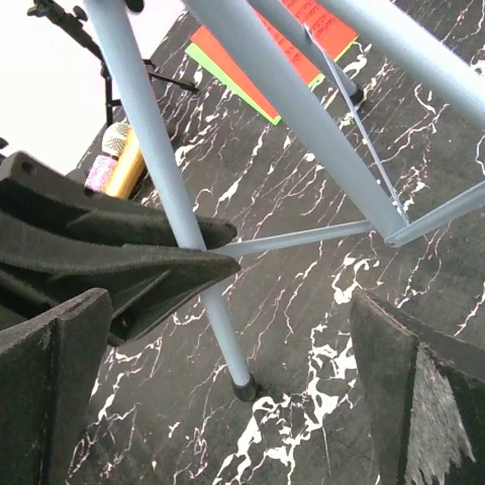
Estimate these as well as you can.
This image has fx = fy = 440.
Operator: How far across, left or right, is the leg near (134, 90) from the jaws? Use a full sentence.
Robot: The left/right gap between the gripper fingers and the leg near (134, 90) measures 35 millimeters left.
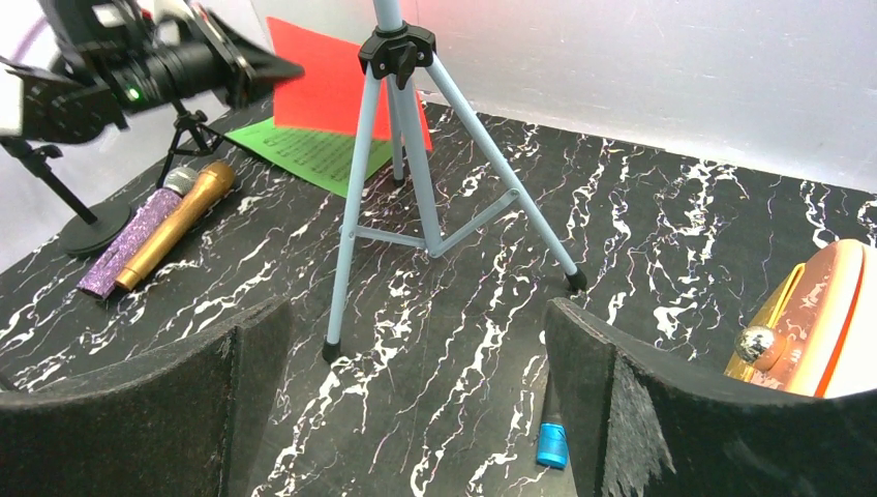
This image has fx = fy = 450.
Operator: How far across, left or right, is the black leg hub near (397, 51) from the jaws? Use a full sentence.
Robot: The left/right gap between the gripper fingers and the black leg hub near (397, 51) measures 21 millimeters left.
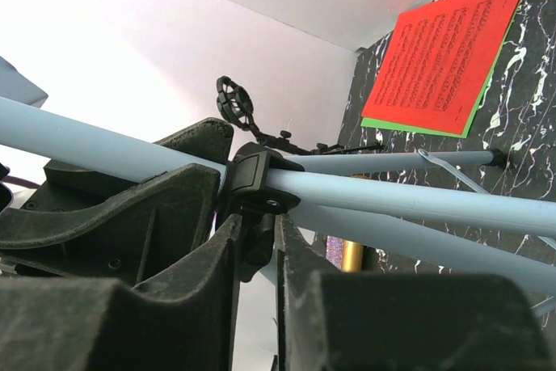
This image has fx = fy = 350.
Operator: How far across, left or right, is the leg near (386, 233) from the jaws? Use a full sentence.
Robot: The left/right gap between the gripper fingers and the leg near (386, 233) measures 66 millimeters right.
